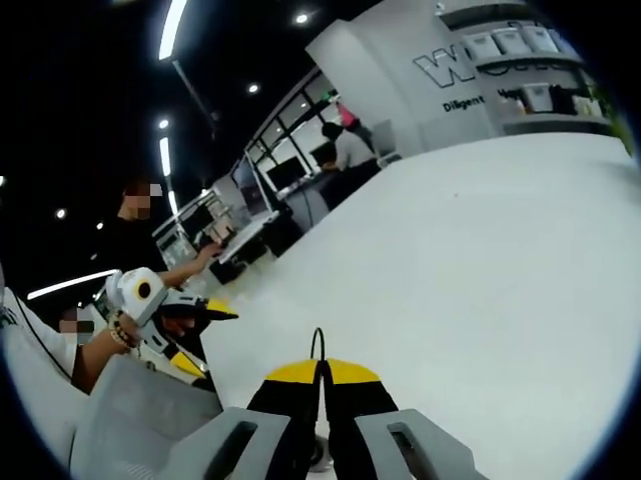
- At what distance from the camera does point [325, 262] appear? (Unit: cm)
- 47.2 centimeters.
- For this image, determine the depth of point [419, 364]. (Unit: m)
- 0.172 meters.
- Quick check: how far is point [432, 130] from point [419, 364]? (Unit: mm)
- 1218 millimeters.
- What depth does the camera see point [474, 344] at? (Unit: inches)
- 6.0 inches.
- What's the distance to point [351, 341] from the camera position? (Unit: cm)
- 24.8 centimeters.
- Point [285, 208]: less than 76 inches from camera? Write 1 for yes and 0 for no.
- 1
